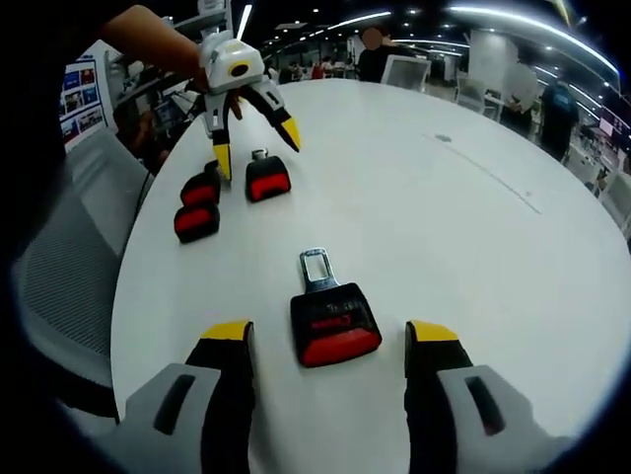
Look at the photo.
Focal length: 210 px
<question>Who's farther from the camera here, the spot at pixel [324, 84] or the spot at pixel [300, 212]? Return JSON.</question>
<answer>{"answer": "spot at pixel [324, 84]"}</answer>
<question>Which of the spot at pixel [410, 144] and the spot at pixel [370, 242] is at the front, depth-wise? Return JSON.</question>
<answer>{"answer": "spot at pixel [370, 242]"}</answer>
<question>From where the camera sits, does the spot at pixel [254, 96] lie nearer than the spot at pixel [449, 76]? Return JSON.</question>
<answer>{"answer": true}</answer>
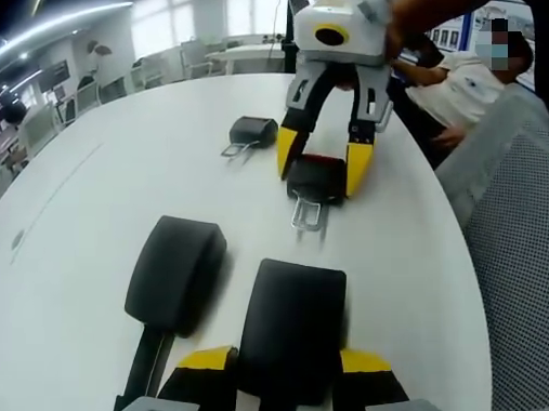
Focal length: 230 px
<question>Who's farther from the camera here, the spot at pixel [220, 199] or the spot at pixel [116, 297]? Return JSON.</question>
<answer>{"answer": "spot at pixel [220, 199]"}</answer>
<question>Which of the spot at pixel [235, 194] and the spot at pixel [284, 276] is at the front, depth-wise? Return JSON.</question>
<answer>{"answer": "spot at pixel [284, 276]"}</answer>
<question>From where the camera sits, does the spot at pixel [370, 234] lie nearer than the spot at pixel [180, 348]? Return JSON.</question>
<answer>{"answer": false}</answer>
